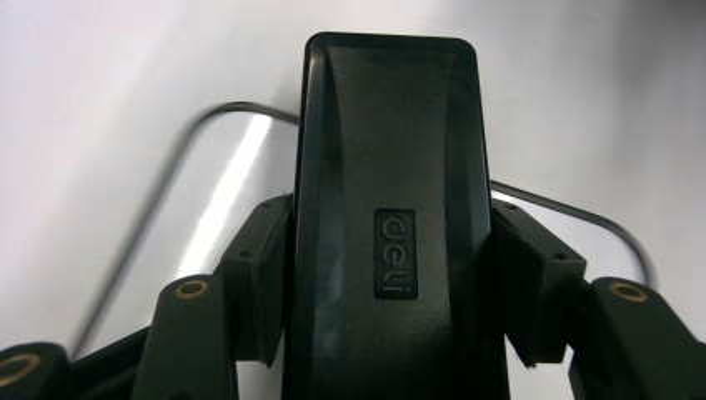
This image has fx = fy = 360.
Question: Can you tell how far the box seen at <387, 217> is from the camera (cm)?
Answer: Roughly 8.1 cm

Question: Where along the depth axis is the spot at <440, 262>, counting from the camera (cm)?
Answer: Roughly 7.8 cm

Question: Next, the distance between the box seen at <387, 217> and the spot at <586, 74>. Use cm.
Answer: Roughly 12.2 cm

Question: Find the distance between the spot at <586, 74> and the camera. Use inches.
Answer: Roughly 5.7 in

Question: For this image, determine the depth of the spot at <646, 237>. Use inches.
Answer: Roughly 5.0 in

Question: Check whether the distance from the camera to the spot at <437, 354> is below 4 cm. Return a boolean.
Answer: False

